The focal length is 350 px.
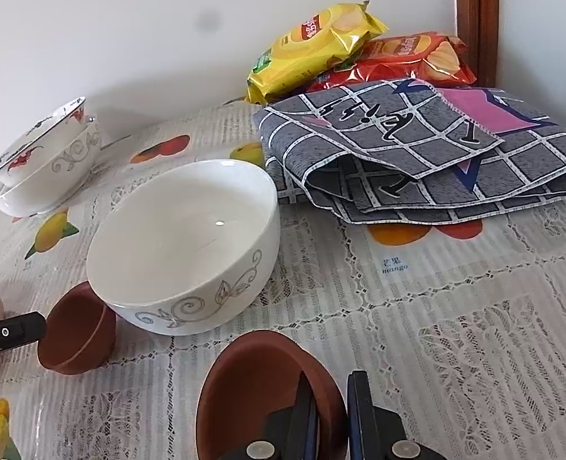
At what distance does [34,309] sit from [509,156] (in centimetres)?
43.7

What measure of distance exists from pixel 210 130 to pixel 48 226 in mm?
235

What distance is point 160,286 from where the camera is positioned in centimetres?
22.3

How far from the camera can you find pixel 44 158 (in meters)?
0.371

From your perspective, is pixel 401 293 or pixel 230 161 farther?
pixel 230 161

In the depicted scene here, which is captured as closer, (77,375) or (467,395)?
(467,395)

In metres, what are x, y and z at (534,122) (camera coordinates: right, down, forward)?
(0.219, -0.109, 0.249)

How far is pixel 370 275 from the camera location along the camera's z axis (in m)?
0.212

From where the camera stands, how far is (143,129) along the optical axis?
53.0 centimetres

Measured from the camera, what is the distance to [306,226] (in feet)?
0.838

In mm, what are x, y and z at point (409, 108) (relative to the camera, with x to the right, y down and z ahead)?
(112, -116, 297)

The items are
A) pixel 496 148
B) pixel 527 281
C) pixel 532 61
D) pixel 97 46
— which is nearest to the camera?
pixel 527 281

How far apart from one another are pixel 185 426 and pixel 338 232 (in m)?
0.159

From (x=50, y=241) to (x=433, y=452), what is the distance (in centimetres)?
41.9

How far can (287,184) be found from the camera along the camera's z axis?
265 mm

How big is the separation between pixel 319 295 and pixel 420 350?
0.070 m

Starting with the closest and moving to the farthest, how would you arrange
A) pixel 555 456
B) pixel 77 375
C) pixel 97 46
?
pixel 555 456, pixel 77 375, pixel 97 46

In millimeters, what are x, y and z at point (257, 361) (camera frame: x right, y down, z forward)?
(-11, 50, 128)

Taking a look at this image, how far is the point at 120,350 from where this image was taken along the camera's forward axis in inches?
8.47

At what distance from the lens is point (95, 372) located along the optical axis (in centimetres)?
20.5

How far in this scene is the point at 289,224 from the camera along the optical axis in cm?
26.2

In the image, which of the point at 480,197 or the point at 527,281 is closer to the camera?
the point at 527,281

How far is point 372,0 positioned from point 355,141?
367 mm
